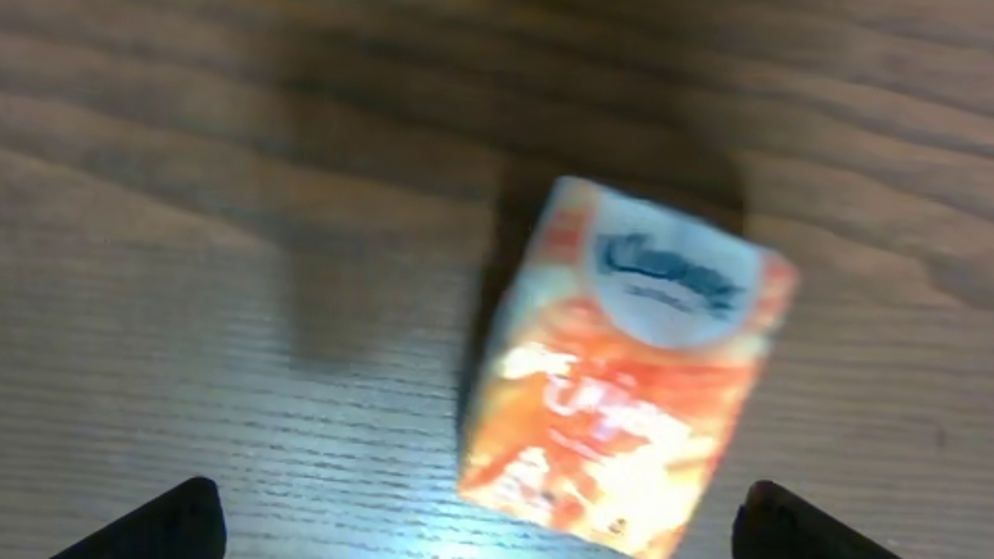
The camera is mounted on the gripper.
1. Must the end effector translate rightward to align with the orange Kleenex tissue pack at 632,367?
Yes.
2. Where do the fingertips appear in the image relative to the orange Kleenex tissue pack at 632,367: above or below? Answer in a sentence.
In the image, the fingertips are below the orange Kleenex tissue pack at 632,367.
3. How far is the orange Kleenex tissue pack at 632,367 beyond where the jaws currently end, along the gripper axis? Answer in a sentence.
Only counting the approach direction, the orange Kleenex tissue pack at 632,367 is forward of the fingertip plane by 3.4 centimeters.
